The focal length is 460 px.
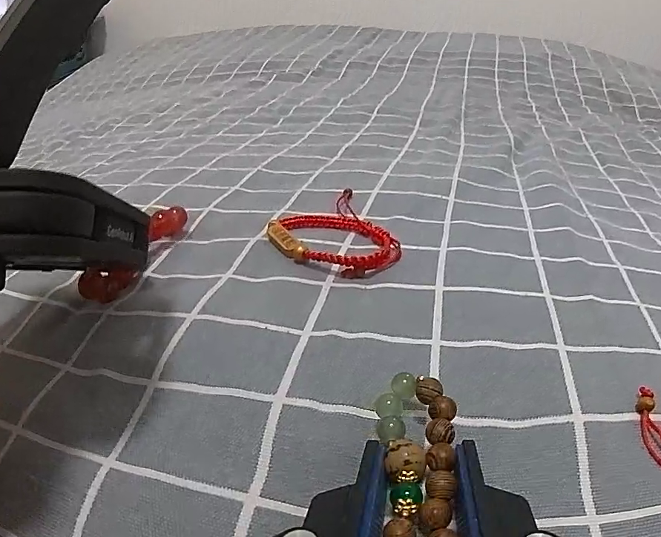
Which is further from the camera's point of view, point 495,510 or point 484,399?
point 484,399

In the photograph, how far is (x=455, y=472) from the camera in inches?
3.92

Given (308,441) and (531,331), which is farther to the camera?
(531,331)

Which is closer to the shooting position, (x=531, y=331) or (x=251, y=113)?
(x=531, y=331)

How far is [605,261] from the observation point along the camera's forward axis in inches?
8.68

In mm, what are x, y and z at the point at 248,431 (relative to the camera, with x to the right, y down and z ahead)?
(-27, 49, 134)

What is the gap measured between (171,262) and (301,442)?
0.463ft

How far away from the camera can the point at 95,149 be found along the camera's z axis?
0.485 m

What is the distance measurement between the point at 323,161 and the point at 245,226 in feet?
0.408

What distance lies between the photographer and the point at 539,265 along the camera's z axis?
0.216 metres

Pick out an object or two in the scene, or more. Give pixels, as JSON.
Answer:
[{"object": "wooden bead bracelet", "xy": [439, 500]}]

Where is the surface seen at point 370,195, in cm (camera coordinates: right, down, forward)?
(2.5, -4.8, 29.7)

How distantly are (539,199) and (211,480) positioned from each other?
0.922 feet

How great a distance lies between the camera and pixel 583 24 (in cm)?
79.7

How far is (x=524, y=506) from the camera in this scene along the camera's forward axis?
0.077 m

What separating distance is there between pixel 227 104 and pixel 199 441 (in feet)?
1.808

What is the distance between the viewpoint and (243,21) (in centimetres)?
100.3

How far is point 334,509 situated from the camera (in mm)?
82
